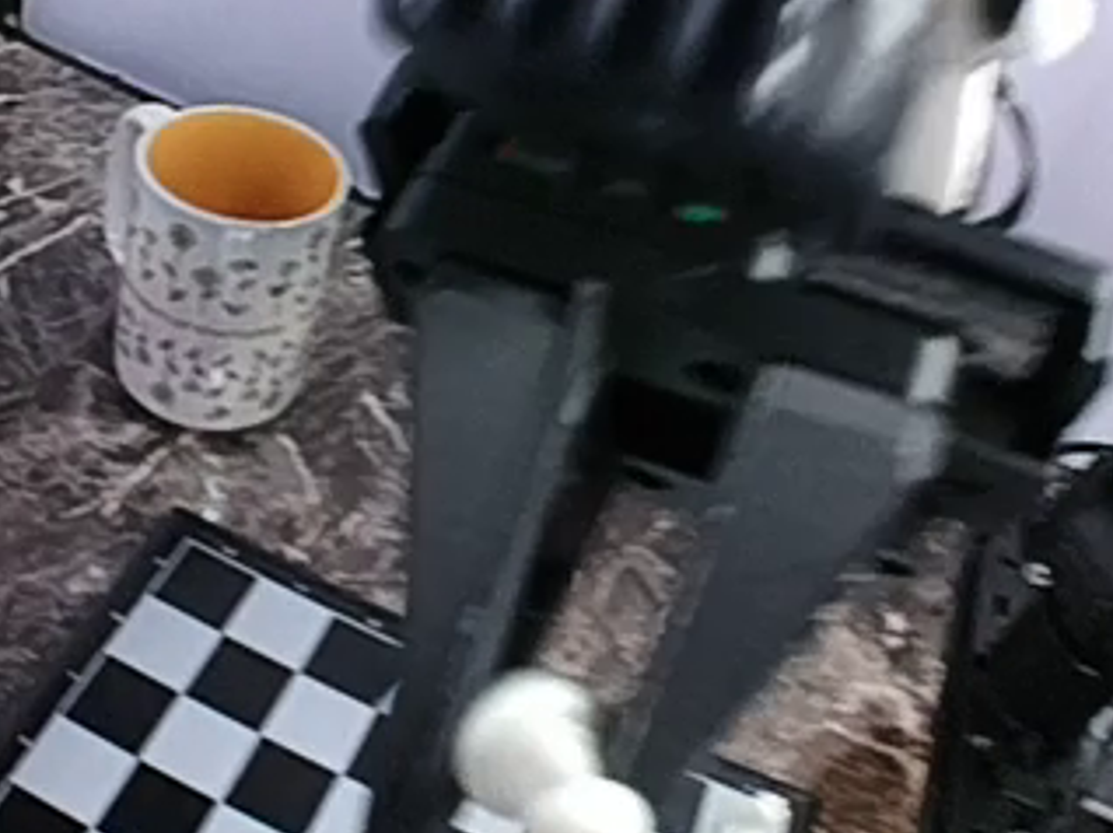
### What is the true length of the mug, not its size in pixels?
13.9cm.

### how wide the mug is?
8.8cm.

